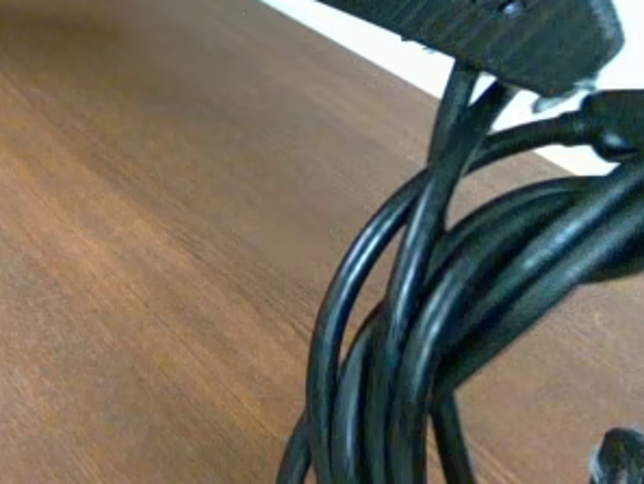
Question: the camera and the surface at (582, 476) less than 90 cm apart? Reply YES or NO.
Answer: YES

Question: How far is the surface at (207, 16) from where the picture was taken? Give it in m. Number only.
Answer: 0.898

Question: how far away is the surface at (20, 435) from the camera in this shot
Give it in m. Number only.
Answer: 0.396

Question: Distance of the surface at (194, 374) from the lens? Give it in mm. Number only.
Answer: 459

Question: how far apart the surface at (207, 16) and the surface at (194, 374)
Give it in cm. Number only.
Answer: 58.6

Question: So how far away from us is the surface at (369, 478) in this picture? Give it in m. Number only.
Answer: 0.131

